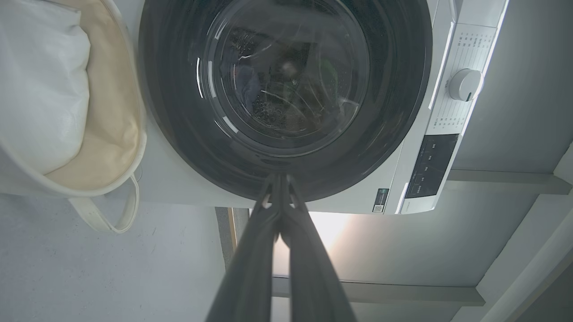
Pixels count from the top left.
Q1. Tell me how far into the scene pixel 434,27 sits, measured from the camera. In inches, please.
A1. It's roughly 12.3 in from the lens.

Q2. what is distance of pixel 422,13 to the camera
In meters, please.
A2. The camera is 0.294 m from pixel 422,13.

